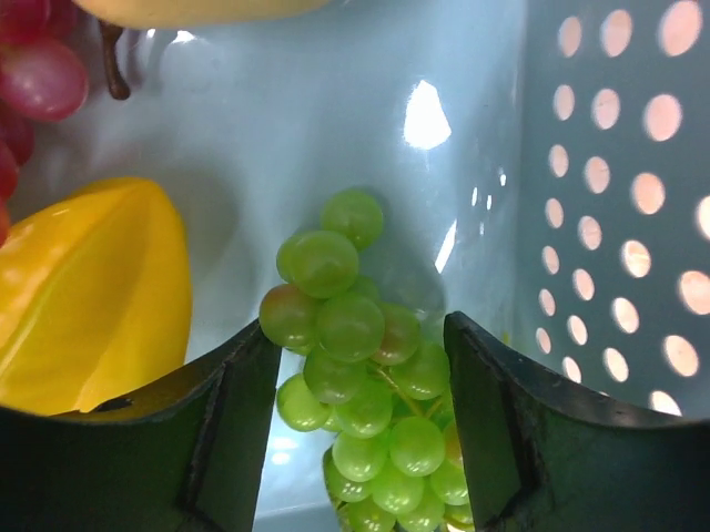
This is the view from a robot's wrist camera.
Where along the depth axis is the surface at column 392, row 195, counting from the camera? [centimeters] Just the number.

13.5

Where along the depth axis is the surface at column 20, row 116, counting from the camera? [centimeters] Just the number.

10.1

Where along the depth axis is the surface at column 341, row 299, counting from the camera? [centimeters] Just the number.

11.8

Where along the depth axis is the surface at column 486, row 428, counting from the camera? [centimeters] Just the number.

9.5

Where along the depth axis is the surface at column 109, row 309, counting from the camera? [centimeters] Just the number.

9.5

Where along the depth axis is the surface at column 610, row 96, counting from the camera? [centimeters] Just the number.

9.2

